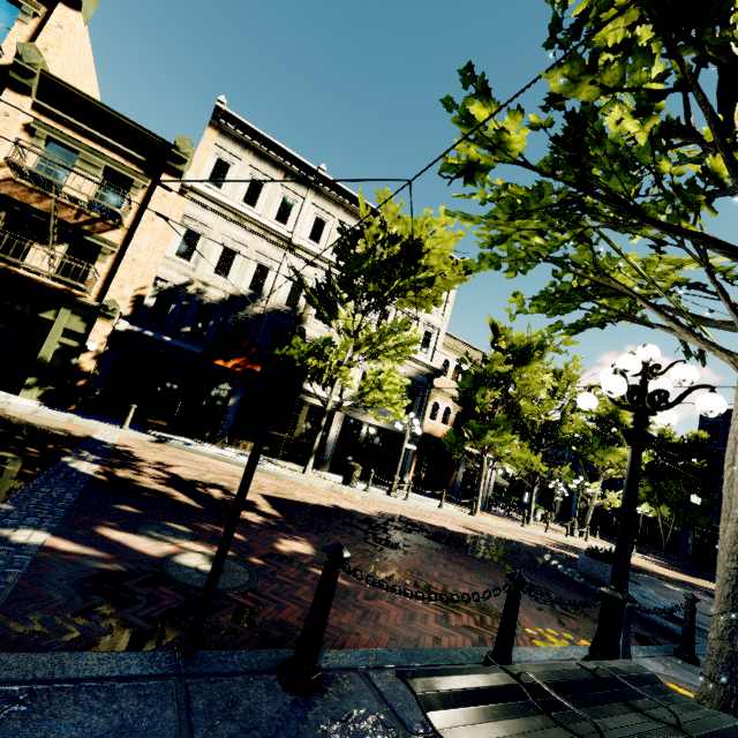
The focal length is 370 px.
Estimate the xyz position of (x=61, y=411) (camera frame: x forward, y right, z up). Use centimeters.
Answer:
(1256, -1046, -143)

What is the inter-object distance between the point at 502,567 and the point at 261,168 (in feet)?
61.4

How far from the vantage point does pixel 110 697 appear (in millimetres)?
1908

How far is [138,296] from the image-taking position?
1485cm

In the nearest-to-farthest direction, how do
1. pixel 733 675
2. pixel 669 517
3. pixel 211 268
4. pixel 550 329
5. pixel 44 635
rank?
pixel 44 635, pixel 733 675, pixel 550 329, pixel 211 268, pixel 669 517

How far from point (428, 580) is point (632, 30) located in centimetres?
1148

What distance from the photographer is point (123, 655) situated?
221 cm

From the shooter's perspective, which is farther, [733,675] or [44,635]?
[733,675]

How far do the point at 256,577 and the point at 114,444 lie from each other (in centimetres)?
808

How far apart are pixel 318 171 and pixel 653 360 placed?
1806 cm

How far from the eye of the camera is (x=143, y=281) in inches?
589

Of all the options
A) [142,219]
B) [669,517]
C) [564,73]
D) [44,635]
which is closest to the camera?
[44,635]

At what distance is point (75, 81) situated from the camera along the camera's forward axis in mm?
15484

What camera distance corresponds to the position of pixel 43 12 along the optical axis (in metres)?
13.4

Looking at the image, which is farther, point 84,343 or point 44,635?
point 84,343

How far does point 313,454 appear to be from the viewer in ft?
47.7

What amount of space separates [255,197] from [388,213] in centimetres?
810

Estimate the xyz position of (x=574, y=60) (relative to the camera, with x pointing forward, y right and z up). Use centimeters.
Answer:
(304, 170, 254)

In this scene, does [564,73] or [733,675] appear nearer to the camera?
[564,73]

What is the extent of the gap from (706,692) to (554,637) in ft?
5.40

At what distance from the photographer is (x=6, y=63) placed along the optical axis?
1289cm

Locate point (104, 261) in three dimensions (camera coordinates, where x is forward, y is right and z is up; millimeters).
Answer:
(14000, -10041, 4091)

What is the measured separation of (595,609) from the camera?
23.6 feet
